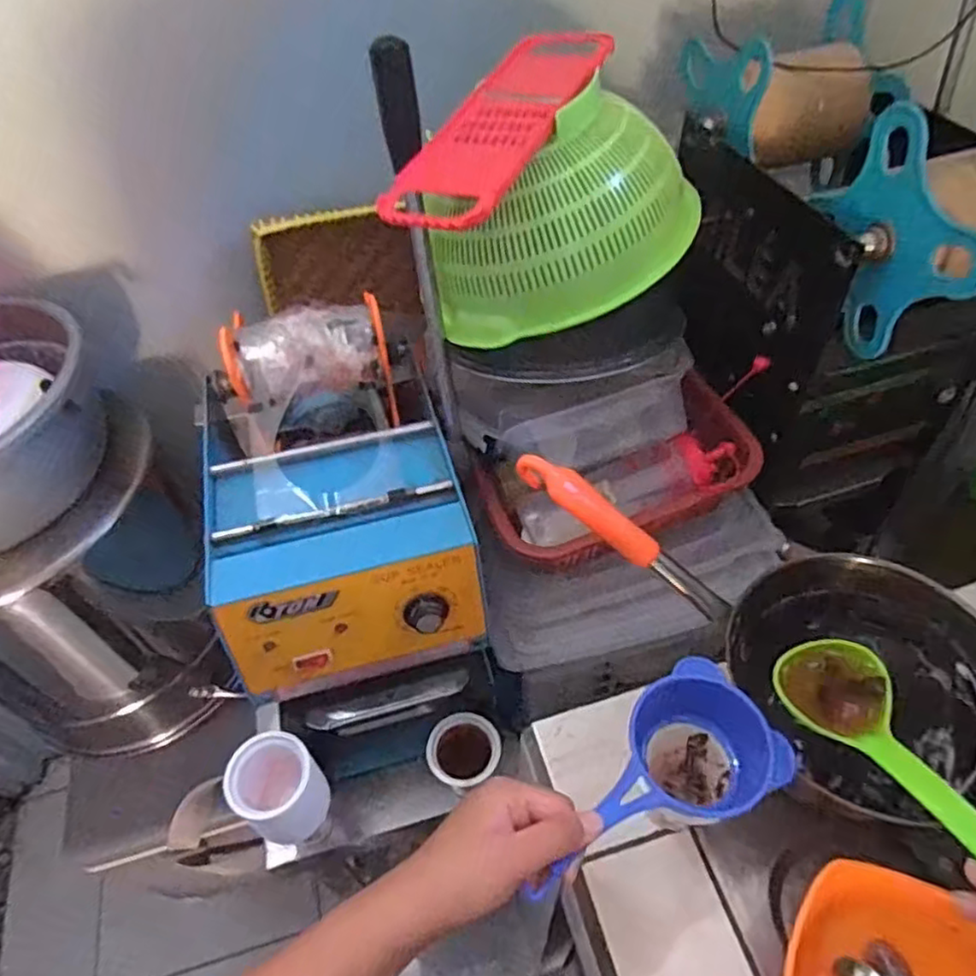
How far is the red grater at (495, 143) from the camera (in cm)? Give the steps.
Endpoints: (587, 32), (410, 229)
Actual size: about 19.5 cm
Apparent size = sqrt((587 - 410)^2 + (229 - 32)^2) = 265 px
Focal length: about 680 px
Distance from the camera = focal length * actual size / apparent size = 680 * 19.5 / 265 = 50.0 cm
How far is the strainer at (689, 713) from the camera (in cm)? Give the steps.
Endpoints: (623, 770), (798, 768)
Actual size: about 11.2 cm
Apparent size = sqrt((798 - 623)^2 + (770 - 768)^2) = 175 px
Distance from the camera = focal length * actual size / apparent size = 680 * 11.2 / 175 = 43.5 cm
